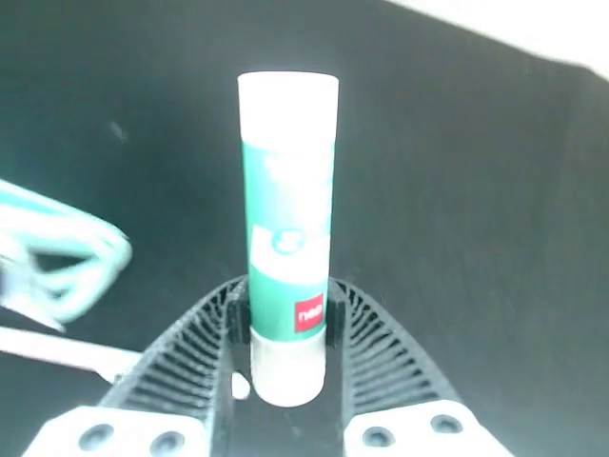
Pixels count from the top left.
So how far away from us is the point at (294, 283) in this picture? 0.12 m.
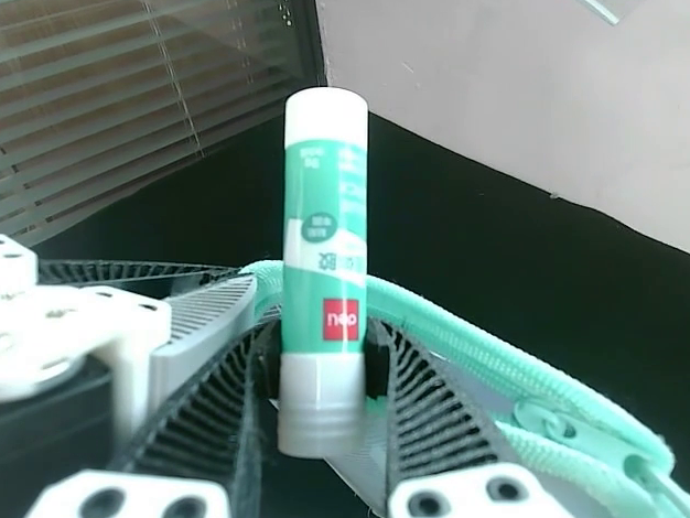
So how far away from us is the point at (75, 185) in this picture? 0.59 m.
